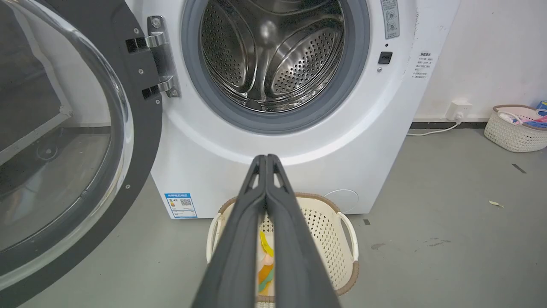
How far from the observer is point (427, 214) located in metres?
0.673

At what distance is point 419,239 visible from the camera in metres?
0.601

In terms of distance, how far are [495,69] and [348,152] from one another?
1.048m

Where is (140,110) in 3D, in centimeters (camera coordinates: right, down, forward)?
(-21.0, -6.3, 33.4)

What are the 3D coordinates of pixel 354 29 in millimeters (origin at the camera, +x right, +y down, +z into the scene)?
(147, -208, 356)

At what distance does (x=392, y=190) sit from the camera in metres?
0.758

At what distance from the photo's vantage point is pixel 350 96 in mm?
432

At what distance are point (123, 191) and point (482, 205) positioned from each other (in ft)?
3.472

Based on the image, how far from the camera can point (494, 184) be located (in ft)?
2.531

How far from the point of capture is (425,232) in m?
0.618

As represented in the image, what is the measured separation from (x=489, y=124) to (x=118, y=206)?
155.7cm

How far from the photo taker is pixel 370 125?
447 millimetres

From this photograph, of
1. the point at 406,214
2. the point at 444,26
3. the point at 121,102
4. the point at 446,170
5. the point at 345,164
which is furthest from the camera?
the point at 446,170

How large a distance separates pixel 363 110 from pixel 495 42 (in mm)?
966

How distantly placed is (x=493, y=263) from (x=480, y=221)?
0.497 feet

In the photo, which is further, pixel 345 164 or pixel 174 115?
pixel 345 164

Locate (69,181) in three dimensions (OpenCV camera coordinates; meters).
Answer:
(-0.282, 0.045, 0.283)

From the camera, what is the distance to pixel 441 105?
3.326ft

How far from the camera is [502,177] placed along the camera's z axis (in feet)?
2.625

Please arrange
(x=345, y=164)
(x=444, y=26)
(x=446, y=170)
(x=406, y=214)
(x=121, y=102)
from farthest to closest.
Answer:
(x=446, y=170) → (x=406, y=214) → (x=345, y=164) → (x=444, y=26) → (x=121, y=102)

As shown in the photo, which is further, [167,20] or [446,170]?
[446,170]

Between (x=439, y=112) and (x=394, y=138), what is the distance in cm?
83.3

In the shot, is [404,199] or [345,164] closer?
[345,164]
